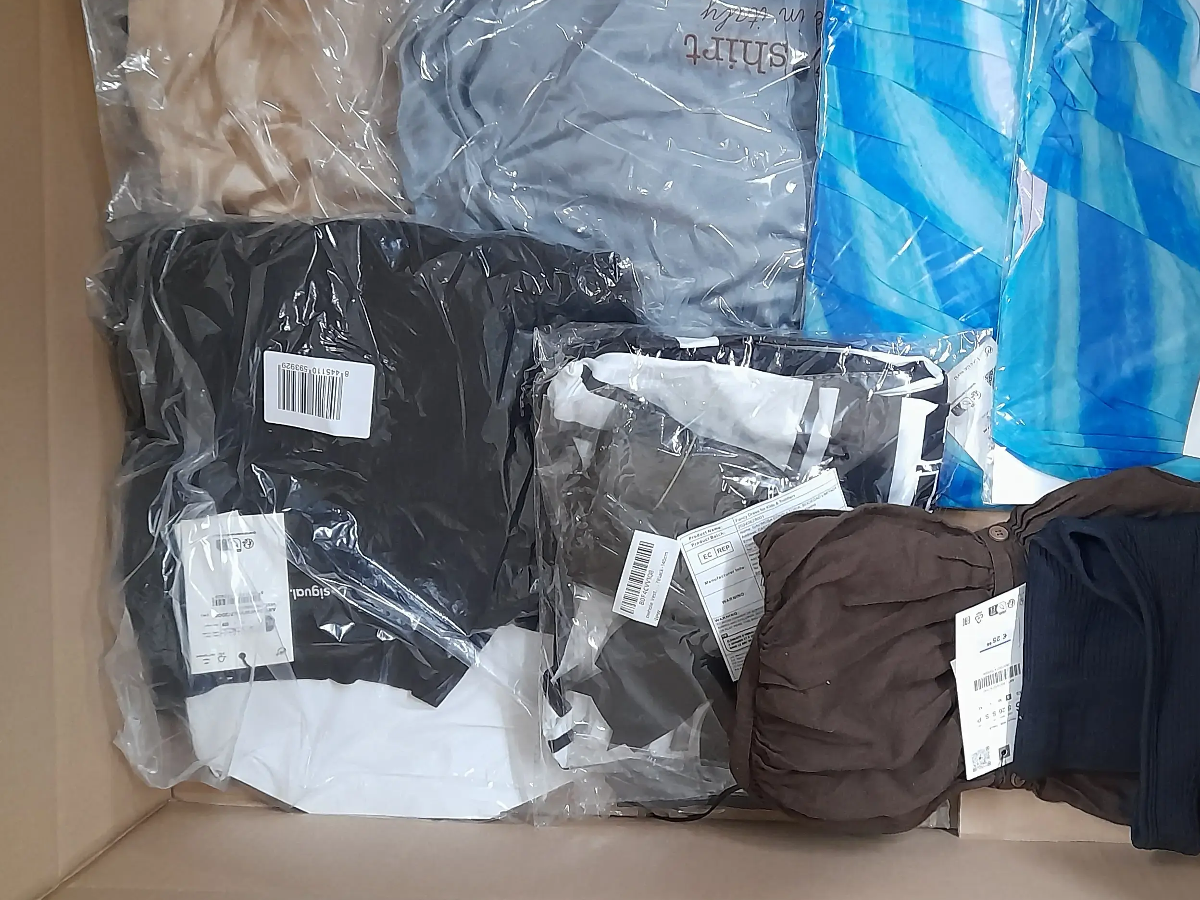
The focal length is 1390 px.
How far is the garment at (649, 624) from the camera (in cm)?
82.3
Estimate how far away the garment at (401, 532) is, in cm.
81.4
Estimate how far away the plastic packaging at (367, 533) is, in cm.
81.4
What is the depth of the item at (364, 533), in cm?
81.4
